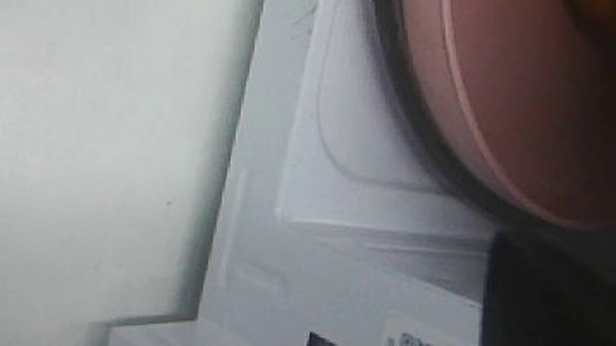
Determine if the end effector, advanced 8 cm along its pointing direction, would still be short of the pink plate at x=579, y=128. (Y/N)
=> Y
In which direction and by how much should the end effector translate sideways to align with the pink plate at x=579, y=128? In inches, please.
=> Right 6.0 in
